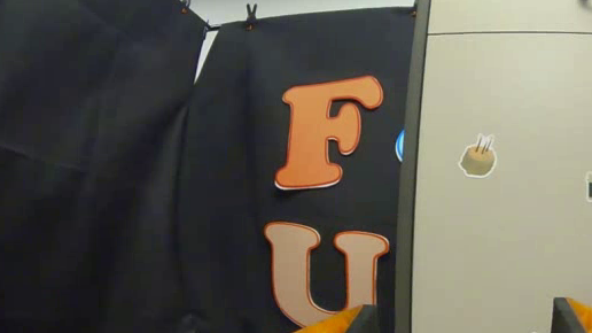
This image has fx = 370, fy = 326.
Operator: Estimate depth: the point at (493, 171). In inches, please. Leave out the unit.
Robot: 13.5
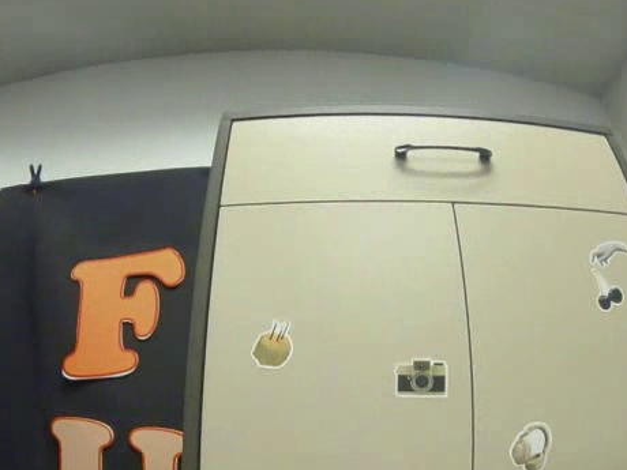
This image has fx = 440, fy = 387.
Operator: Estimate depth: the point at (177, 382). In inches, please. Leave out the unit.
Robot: 31.4
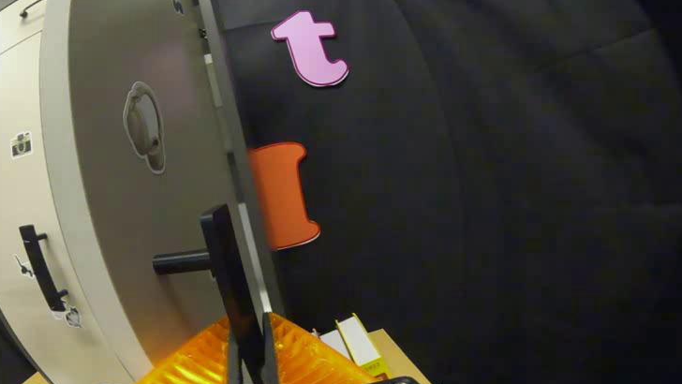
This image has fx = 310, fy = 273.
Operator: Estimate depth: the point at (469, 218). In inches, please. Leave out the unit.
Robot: 33.0
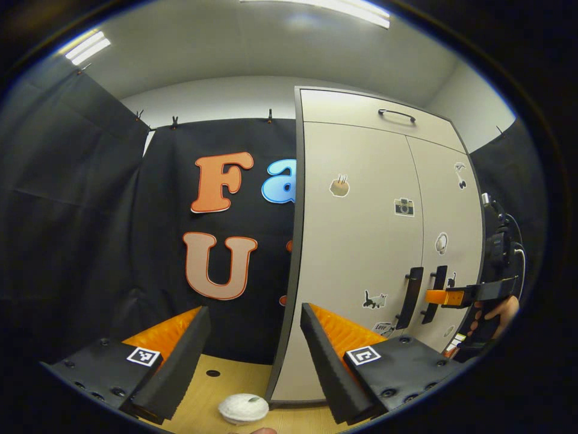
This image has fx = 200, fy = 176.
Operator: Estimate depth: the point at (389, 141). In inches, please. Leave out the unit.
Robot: 15.3
